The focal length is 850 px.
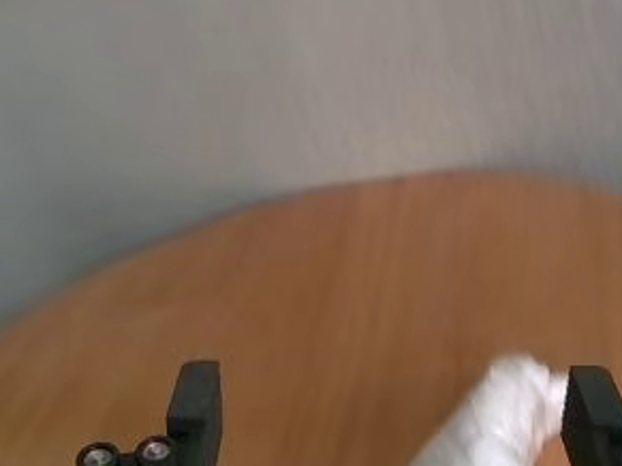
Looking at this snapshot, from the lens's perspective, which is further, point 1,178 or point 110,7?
point 1,178

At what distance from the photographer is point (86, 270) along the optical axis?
31.75 inches

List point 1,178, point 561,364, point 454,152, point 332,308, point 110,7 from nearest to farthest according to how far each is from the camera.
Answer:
1. point 561,364
2. point 332,308
3. point 454,152
4. point 110,7
5. point 1,178

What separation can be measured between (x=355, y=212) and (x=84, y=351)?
0.652ft

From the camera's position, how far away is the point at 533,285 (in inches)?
16.66

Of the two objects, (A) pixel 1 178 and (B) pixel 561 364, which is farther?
(A) pixel 1 178

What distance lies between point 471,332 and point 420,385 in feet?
0.129

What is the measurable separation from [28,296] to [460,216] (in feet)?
1.741

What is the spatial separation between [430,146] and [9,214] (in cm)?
44.2

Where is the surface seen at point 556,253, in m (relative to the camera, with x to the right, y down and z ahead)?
(0.128, 0.010, 0.438)

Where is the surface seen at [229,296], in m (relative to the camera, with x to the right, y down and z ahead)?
(-0.051, 0.039, 0.544)

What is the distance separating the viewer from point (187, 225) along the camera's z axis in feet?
2.334

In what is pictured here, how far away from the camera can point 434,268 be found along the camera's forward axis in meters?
0.473

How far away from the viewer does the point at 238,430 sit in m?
0.424

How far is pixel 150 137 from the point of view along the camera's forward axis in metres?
0.669

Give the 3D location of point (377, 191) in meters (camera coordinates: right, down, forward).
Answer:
(0.046, -0.029, 0.582)

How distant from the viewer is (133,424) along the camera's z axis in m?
0.464

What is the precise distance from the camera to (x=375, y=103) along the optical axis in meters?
0.563

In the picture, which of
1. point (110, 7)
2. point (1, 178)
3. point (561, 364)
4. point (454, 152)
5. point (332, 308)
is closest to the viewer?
point (561, 364)

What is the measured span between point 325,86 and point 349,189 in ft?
0.255

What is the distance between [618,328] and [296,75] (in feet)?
0.961

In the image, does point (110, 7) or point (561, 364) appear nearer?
point (561, 364)

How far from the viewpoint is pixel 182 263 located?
0.608 m
